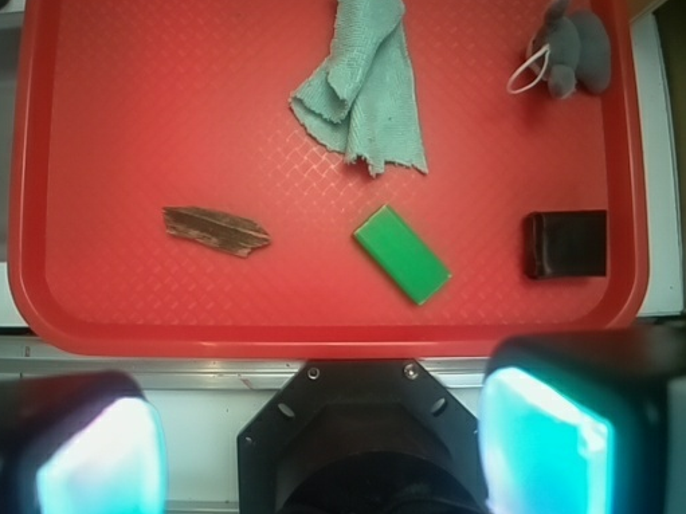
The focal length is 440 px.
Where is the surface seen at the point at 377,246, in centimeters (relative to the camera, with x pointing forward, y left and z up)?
(28.8, -2.3, 0.7)

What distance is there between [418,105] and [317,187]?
90 mm

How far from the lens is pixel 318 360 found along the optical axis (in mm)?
284

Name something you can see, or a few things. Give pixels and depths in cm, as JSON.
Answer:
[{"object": "gray plush bunny", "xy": [568, 46], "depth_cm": 26.5}, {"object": "black block", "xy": [565, 246], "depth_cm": 28.2}, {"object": "green block", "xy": [402, 254], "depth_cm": 28.9}, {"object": "red tray", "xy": [93, 79], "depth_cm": 28.9}]

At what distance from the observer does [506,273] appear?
0.995 ft

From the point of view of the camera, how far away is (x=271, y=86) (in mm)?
297

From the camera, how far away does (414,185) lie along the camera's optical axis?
0.988 feet

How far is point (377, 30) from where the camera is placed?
10.99 inches

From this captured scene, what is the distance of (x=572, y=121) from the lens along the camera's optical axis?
0.310 m

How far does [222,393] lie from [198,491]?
0.068m

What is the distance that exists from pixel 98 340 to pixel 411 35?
29.3 cm

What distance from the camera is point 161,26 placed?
29.4 centimetres

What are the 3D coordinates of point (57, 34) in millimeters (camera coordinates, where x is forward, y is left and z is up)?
(288, 202, 158)

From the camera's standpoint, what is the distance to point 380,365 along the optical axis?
28.1 centimetres

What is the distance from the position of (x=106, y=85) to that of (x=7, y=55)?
8.2 centimetres
